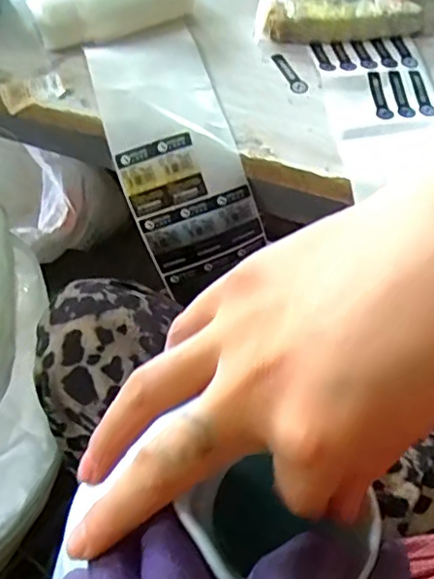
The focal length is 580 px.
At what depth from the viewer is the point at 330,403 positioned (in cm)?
15.8

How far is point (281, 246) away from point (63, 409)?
0.30 metres

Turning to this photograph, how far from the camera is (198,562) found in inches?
7.43

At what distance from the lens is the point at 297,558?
0.19 metres

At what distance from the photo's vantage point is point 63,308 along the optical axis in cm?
43.3

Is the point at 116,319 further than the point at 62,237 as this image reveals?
No

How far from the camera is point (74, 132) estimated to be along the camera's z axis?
503 mm

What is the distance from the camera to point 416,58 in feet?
1.72

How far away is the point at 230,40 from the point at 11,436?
16.07 inches

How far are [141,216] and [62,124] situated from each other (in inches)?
4.06

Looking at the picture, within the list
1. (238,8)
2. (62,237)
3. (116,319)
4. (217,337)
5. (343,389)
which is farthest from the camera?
(62,237)

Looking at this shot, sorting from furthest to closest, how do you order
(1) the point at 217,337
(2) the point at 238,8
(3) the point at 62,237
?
(3) the point at 62,237, (2) the point at 238,8, (1) the point at 217,337

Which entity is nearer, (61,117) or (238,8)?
(61,117)

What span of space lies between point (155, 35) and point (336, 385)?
0.46 m

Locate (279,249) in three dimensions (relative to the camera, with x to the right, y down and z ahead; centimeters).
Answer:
(2.1, -1.3, 19.9)

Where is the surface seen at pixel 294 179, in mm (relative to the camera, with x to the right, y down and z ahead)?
(61, -87, 466)

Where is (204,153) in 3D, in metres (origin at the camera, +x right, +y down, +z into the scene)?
(-0.010, -0.111, 0.482)

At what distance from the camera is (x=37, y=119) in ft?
1.66

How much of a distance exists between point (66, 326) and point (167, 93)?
0.22 meters

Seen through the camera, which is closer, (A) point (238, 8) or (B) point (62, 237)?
(A) point (238, 8)

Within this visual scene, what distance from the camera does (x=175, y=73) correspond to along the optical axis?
0.51 meters

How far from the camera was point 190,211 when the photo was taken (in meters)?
0.49

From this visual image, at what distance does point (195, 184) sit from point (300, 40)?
179mm
